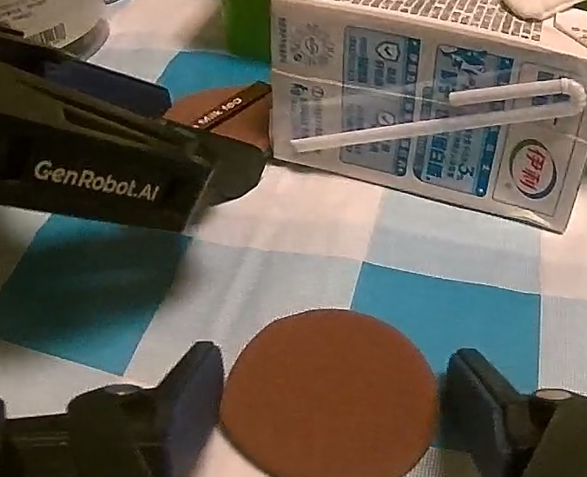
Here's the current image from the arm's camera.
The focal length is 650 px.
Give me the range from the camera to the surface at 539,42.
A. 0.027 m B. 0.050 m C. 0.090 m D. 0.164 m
D
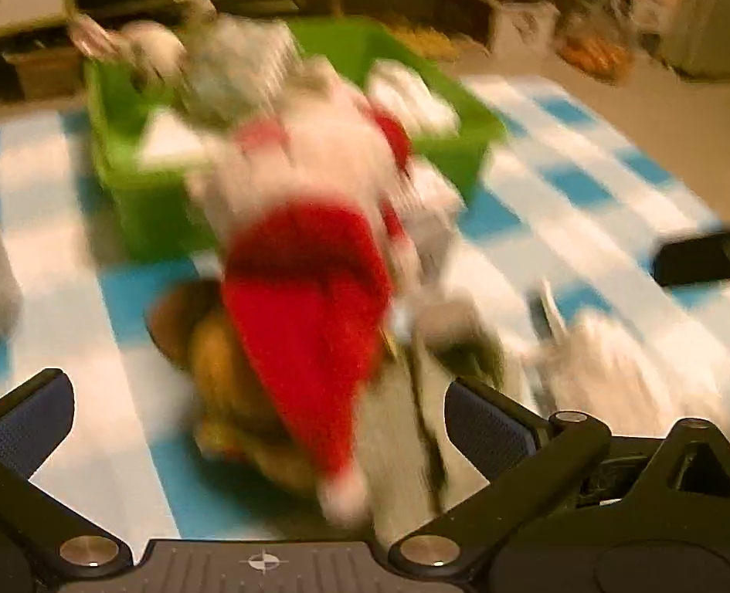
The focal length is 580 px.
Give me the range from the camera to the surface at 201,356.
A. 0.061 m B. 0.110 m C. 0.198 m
C
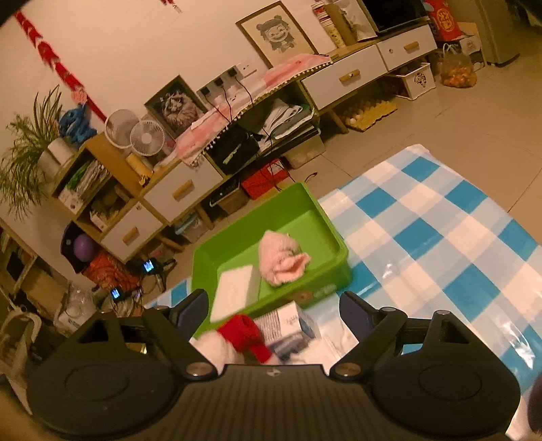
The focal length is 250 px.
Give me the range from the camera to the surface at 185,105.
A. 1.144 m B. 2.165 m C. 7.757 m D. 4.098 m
A
